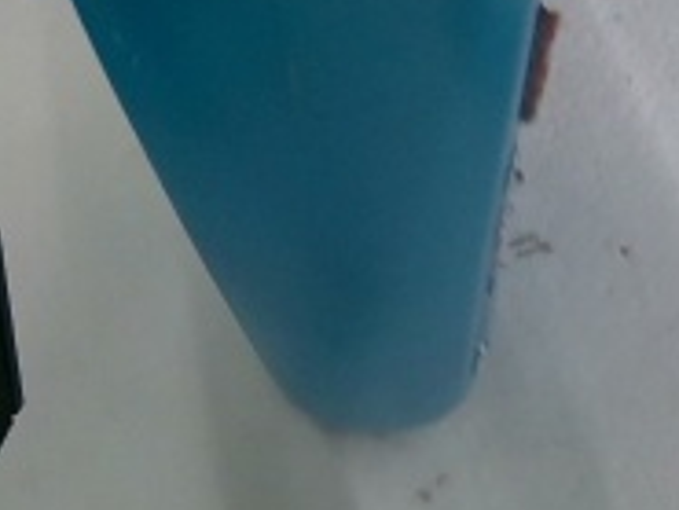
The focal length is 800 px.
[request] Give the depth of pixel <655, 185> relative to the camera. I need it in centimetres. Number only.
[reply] 19.0
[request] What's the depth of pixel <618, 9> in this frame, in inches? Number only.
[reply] 8.3
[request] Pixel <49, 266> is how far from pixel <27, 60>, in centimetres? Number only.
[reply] 6.6
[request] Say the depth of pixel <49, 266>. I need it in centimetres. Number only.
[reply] 19.6
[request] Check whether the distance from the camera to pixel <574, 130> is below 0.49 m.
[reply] Yes
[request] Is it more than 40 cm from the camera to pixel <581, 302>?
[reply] No
